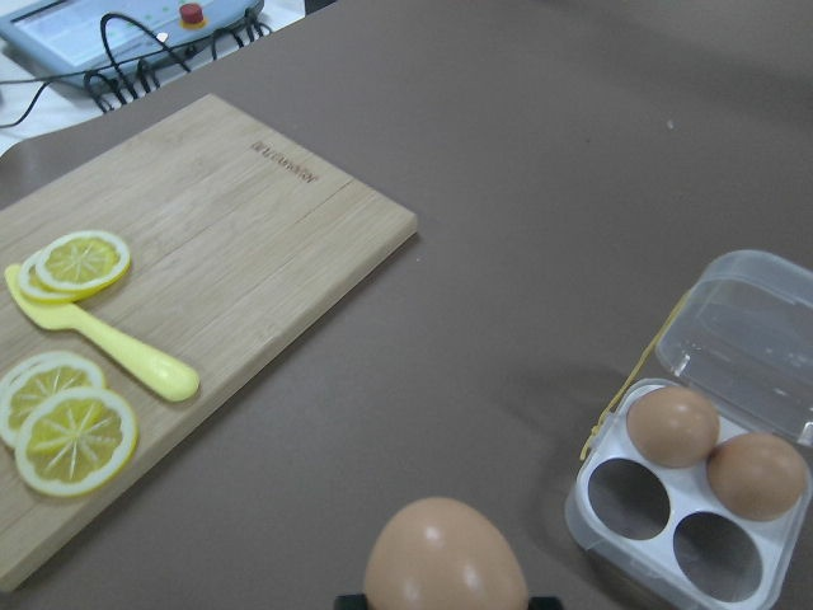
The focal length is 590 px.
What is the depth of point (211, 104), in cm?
52.2
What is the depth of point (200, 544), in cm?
31.2
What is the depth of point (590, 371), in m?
0.38
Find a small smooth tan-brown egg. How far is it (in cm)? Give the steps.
Pixel: (757, 473)
Edge pixels: (725, 506), (788, 443)
Apparent span = sqrt((788 - 725)^2 + (506 - 443)^2) = 89 px
Physical span: about 4.4 cm
Distance from the camera = focal length * physical span / apparent span = 590 * 4.4 / 89 = 29.2 cm
